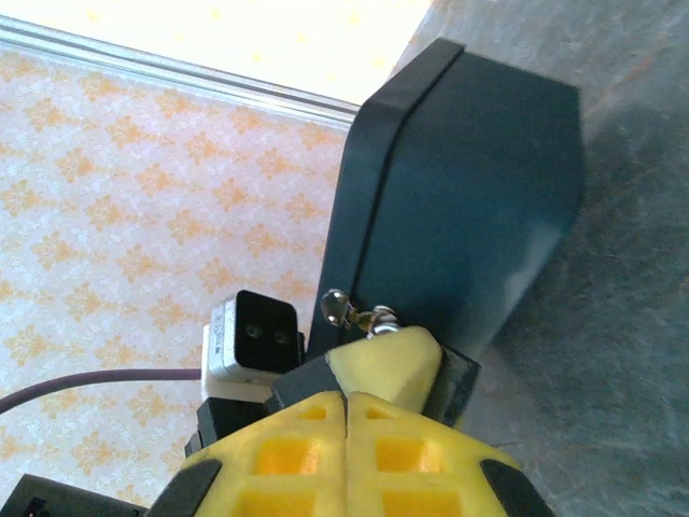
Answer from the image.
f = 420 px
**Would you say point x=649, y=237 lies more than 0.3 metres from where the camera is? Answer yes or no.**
No

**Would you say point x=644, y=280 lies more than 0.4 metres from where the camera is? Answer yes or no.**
No

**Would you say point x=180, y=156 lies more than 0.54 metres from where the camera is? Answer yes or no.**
Yes

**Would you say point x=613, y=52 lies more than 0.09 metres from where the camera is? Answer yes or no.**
Yes

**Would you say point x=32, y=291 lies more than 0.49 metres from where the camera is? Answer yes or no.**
Yes

